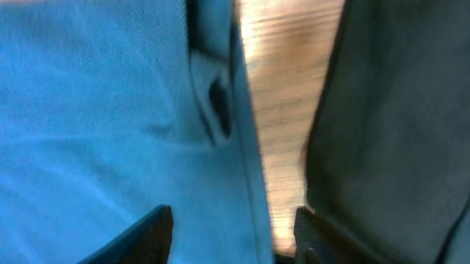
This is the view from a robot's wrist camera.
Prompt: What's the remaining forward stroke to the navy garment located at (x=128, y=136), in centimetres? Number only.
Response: 6.8

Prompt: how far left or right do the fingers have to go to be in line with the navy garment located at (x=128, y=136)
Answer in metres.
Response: 0.069 to the left

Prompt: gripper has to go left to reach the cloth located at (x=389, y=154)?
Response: no

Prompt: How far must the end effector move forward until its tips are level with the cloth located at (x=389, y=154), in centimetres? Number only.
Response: 4.3

